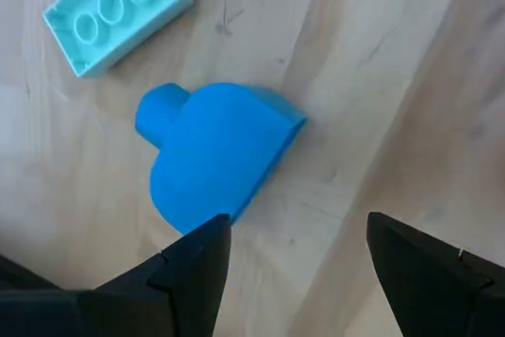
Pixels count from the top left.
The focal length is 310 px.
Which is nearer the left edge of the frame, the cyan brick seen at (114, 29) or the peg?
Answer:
the cyan brick
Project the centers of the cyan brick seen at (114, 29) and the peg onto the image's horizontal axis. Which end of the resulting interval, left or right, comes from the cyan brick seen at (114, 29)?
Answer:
left
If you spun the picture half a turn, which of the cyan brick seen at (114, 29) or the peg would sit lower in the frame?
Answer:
the cyan brick
